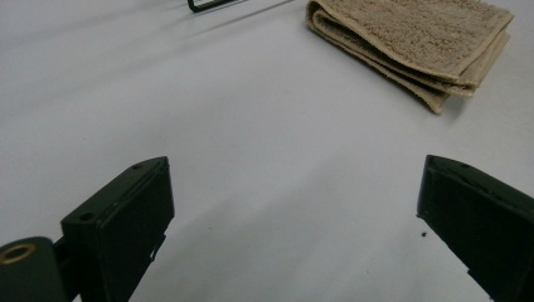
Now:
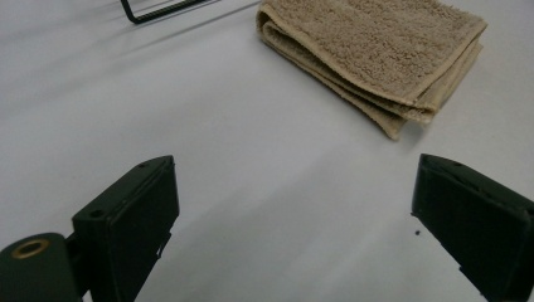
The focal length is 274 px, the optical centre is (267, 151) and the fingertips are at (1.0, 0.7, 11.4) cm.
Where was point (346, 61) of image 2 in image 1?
[393, 43]
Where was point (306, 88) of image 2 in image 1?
[354, 70]
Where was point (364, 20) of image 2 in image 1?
[402, 11]
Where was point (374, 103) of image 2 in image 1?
[419, 81]
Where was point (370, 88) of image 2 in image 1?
[417, 66]
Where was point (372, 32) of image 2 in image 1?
[411, 21]
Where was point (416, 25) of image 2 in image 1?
[448, 17]
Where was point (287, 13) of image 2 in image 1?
[335, 3]
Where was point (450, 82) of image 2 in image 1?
[484, 64]
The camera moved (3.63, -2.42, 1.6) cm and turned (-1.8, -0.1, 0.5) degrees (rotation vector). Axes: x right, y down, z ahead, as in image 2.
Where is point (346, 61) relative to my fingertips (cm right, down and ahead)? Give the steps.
Match in image 1: (393, 43)
Lens distortion: small
Corrected for the turn = (393, 43) rotated by (1.8, 0.1, -0.5) degrees = (394, 32)
Shift in x = 394 - 346 = 48 px
Pixels from centre = 394 - 267 = 127 px
Depth = (focal length × move right - pixels from centre × move ahead) / shift = (274 × 3.63 - 127 × 1.6) / 48 = (994.62 - 203.2) / 48 = 791.42 / 48 = 16.5 cm
Right of the camera = (x - centre x) × depth / focal length = (346 - 267) × 16.5 / 274 = 4.8 cm
Down from the camera = (y - centre y) × depth / focal length = (61 - 151) × 16.5 / 274 = -5.4 cm
Offset = (right, down, depth) - fingertips = (4.8, -5.4, 16.5) - (1.0, 0.7, 11.4) = (3.8, -6.1, 5.1) cm
Between the fingers? no
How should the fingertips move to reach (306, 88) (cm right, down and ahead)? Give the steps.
Match in image 1: (354, 70)
Lens distortion: small
Corrected for the turn = (354, 70) rotated by (1.8, 0.1, -0.5) degrees = (355, 60)
Shift in x = 355 - 306 = 49 px
Pixels from centre = 355 - 267 = 88 px
Depth = (focal length × move right - pixels from centre × move ahead) / shift = (274 × 3.63 - 88 × 1.6) / 49 = (994.62 - 140.8) / 49 = 853.82 / 49 = 17.4 cm
Right of the camera = (x - centre x) × depth / focal length = (306 - 267) × 17.4 / 274 = 2.5 cm
Down from the camera = (y - centre y) × depth / focal length = (88 - 151) × 17.4 / 274 = -4.0 cm
Offset = (right, down, depth) - fingertips = (2.5, -4.0, 17.4) - (1.0, 0.7, 11.4) = (1.5, -4.7, 6.0) cm
Between the fingers? no
